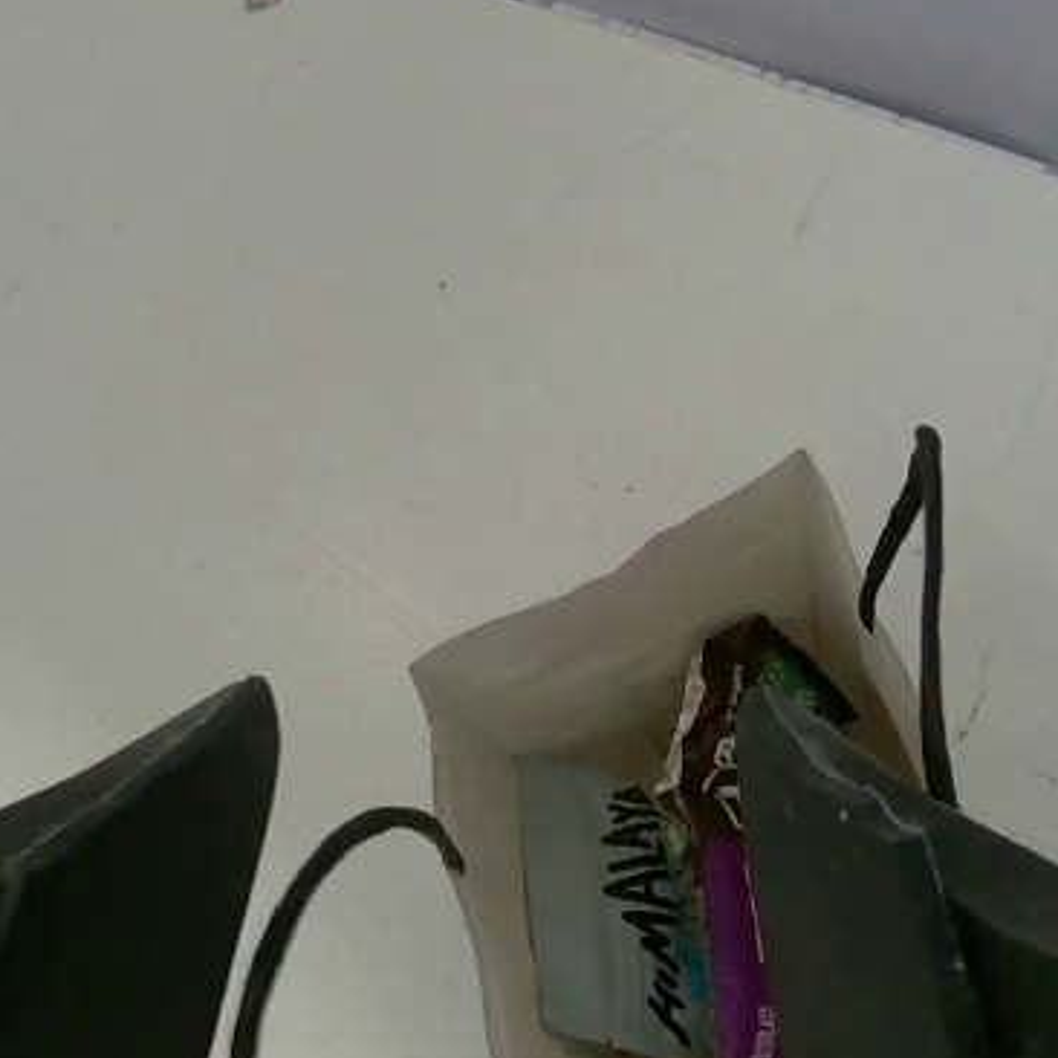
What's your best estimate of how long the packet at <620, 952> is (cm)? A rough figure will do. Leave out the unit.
7

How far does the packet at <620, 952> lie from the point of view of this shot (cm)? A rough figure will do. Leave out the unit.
27

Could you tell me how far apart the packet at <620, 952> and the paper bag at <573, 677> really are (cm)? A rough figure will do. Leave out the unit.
7

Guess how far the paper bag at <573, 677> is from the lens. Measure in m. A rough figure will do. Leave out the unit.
0.27

